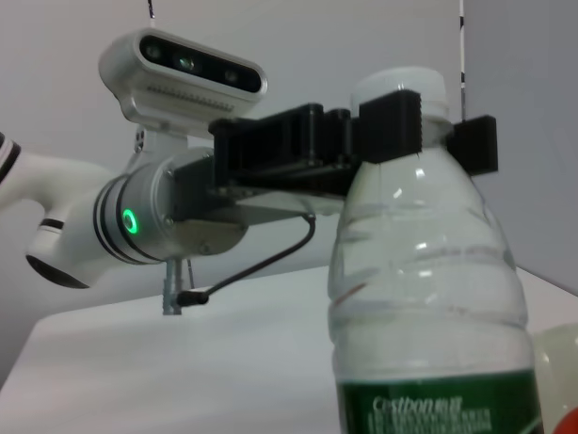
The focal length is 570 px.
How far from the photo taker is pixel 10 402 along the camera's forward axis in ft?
1.700

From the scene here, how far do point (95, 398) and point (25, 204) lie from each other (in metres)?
0.311

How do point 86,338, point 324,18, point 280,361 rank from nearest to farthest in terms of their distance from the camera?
point 280,361, point 86,338, point 324,18

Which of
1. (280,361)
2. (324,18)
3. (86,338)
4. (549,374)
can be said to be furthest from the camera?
(324,18)

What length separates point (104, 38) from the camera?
2.287 ft

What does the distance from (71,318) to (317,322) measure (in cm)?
30.8

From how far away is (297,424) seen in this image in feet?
1.443

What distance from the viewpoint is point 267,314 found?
2.122 ft

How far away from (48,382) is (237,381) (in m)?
0.186

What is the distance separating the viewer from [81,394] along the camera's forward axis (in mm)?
518

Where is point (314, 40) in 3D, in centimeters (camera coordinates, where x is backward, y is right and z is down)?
(-73.4, 3.3, -22.6)

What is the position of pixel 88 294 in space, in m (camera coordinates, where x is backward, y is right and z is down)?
(-0.757, -0.263, 0.101)

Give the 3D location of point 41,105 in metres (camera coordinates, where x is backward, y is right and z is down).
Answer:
(-0.702, -0.299, -0.135)

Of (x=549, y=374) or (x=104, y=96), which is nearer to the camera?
(x=549, y=374)

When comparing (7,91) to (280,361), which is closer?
(280,361)

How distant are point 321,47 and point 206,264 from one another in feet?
1.070

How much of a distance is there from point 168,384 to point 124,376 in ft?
0.173

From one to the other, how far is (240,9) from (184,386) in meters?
0.456

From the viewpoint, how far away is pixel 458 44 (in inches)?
29.96

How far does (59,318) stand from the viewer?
706mm

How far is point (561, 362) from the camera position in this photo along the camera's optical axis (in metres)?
0.421

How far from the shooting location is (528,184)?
692mm

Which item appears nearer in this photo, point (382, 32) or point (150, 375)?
point (150, 375)
